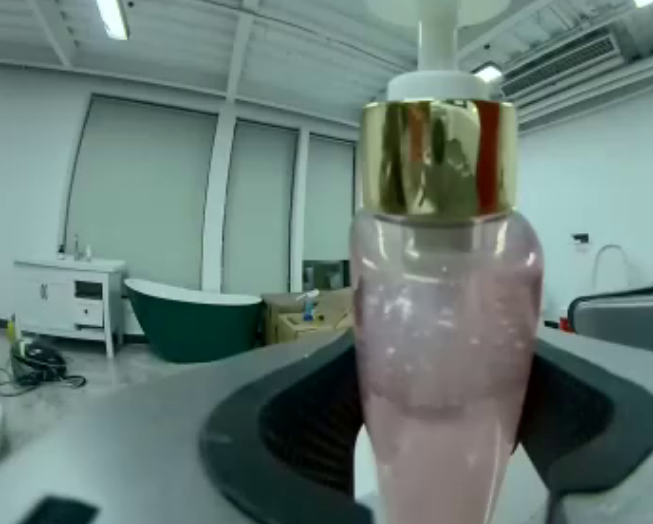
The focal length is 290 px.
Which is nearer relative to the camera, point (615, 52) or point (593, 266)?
point (615, 52)

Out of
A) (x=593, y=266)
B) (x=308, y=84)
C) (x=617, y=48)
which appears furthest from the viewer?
(x=308, y=84)

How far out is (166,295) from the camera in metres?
2.869

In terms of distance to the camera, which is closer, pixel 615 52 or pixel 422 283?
pixel 422 283

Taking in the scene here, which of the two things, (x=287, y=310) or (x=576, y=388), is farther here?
(x=287, y=310)

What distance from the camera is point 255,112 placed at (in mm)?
3562

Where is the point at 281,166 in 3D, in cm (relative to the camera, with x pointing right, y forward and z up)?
(-64.0, 383.5, 125.2)

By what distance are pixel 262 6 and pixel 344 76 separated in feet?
4.210

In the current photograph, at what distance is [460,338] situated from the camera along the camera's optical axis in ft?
0.269

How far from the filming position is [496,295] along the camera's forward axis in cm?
7.7

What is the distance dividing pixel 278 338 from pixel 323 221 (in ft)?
5.997

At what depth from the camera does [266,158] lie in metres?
3.763

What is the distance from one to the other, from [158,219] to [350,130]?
2.811 metres

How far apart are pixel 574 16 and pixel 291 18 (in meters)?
2.585

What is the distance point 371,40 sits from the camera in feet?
7.339

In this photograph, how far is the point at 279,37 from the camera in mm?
2335

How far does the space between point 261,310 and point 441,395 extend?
3.205 m

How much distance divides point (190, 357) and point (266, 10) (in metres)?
3.203

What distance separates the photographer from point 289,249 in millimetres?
3900

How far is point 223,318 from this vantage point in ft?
9.456

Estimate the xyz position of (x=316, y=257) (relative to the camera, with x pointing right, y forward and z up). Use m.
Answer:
(-0.144, 4.068, 0.062)

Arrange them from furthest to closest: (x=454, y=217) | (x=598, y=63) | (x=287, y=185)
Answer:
(x=287, y=185)
(x=598, y=63)
(x=454, y=217)

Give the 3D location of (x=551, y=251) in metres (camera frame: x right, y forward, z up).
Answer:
(2.676, 2.799, -0.002)
